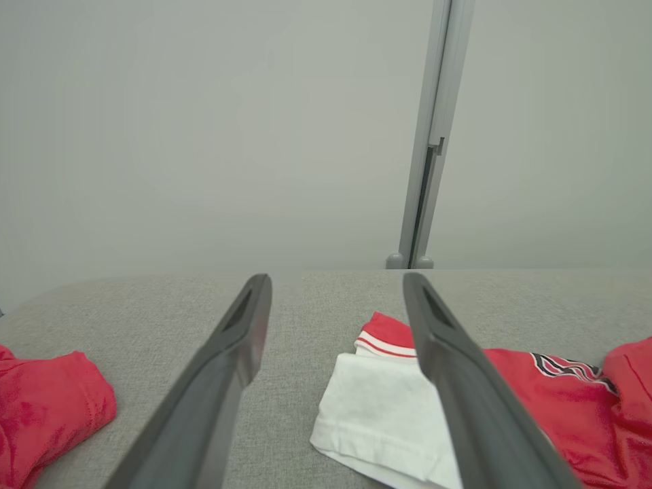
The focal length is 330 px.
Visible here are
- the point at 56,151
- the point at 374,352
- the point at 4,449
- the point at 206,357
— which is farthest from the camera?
the point at 56,151

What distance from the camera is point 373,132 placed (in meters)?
0.668

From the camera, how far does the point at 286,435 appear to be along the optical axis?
22.1cm

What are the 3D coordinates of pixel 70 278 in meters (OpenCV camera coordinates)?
(-0.590, 0.078, 0.783)

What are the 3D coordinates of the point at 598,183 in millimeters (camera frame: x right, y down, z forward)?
(606, -138, 701)

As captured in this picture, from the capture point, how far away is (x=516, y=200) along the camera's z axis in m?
0.717

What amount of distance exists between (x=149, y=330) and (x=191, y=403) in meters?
0.306

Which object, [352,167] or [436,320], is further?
[352,167]

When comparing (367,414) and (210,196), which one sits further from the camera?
(210,196)

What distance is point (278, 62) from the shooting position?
61.3 cm

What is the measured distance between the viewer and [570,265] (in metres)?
0.787

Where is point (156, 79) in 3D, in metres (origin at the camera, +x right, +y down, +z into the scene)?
(-0.305, -0.297, 0.620)

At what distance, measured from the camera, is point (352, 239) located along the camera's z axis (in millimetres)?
765

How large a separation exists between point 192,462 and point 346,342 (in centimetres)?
26.1

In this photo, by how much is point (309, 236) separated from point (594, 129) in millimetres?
641

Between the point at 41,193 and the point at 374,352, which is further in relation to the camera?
the point at 41,193

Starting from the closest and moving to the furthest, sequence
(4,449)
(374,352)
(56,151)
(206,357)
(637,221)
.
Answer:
1. (206,357)
2. (4,449)
3. (374,352)
4. (56,151)
5. (637,221)

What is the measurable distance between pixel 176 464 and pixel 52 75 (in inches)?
31.46

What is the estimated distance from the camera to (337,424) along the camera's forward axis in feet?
0.700

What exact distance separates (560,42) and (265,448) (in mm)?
788

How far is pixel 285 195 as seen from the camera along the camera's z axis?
717mm

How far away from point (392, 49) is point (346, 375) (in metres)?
0.596

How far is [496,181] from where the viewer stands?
70.0 cm
